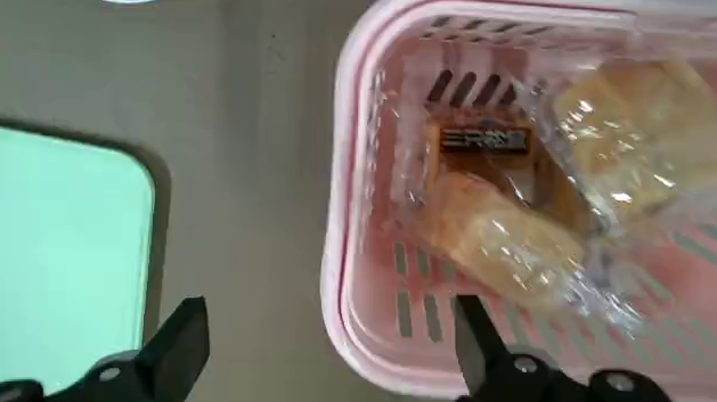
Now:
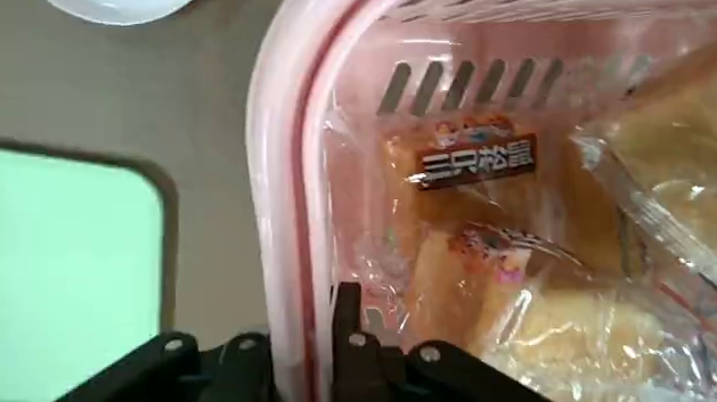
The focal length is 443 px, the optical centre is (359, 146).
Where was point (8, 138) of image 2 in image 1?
[3, 115]
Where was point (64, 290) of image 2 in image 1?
[52, 274]
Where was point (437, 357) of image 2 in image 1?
on the gripper
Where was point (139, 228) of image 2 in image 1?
[132, 213]
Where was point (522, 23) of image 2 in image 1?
hidden
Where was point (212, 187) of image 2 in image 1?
[209, 173]
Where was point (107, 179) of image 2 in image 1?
[102, 161]
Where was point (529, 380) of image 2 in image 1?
hidden
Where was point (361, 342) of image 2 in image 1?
on the gripper
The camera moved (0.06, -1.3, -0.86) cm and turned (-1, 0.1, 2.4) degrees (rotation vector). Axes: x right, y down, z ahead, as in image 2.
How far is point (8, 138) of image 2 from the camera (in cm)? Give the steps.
In image 1: (3, 115)
Lens distortion: small
Without the rotation = (3, 115) rotated by (1, -0.1, -2.4) degrees = (0, 122)
Disparity in y = 122 - 138 = -16 px
Pixels from centre = 122 - 146 = -24 px
Depth = (focal length * move down - pixels from centre * move ahead) / disparity = (443 * (-1.3) - (-24) * (-0.86)) / (-16) = (-575.9 - 20.64) / (-16) = -596.54 / (-16) = 37.3 cm
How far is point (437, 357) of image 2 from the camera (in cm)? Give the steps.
In image 1: it moves with the camera, so can't triangulate
Depth ≈ 10.1 cm
